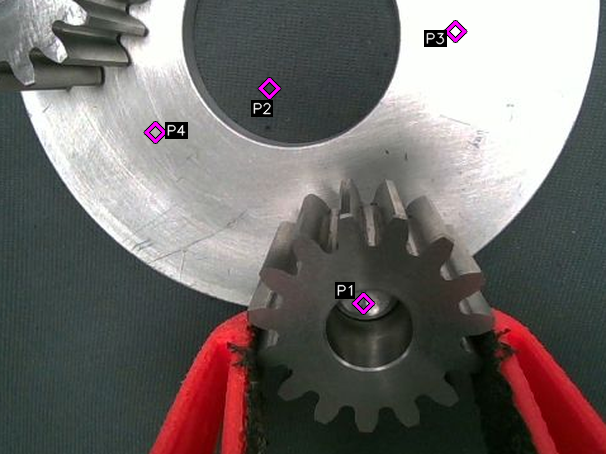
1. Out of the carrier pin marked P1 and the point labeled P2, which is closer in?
the carrier pin marked P1
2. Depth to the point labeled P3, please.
11.0 centimeters
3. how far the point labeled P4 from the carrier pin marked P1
6.9 centimeters
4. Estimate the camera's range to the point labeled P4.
12.5 centimeters
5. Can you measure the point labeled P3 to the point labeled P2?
4.7 centimeters
